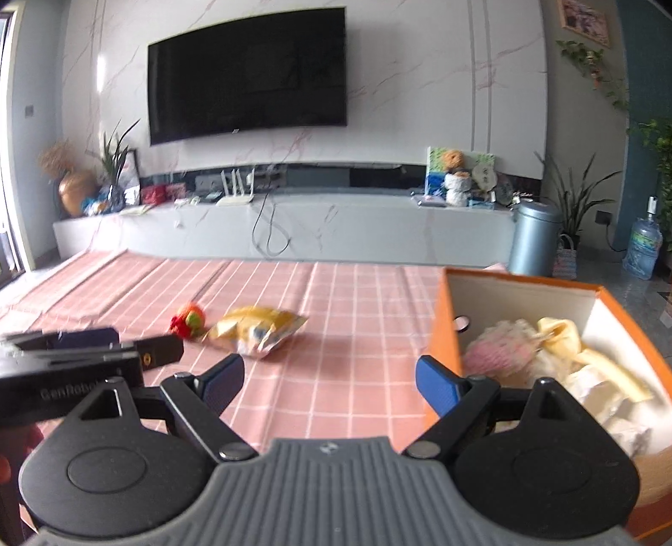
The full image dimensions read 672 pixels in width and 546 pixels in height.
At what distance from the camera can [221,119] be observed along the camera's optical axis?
1518 millimetres

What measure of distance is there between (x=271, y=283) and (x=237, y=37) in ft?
5.092

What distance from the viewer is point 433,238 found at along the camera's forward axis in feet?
5.053

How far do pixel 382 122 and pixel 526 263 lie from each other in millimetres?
1028

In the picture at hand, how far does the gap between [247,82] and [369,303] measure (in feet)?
4.935

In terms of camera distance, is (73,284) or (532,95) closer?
(73,284)

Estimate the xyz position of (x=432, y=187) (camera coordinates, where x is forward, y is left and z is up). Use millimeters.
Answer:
(1653, -528, 472)

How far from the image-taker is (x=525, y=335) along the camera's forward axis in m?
0.280

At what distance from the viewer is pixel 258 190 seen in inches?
68.05

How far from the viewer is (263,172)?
170.4 cm

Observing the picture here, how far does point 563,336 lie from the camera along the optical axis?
0.844 ft

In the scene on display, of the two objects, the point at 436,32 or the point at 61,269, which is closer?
the point at 61,269

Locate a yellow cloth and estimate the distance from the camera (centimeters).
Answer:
(566, 337), 25.5 centimeters

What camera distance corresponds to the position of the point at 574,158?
147.5cm

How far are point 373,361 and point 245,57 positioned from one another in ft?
5.515

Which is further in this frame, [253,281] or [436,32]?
[436,32]

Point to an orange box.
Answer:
[446, 328]

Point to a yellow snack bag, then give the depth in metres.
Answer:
(255, 328), 0.356 metres

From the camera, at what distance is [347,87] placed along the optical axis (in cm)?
149.4

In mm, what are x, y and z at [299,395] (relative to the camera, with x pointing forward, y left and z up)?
(312, 37, -126)
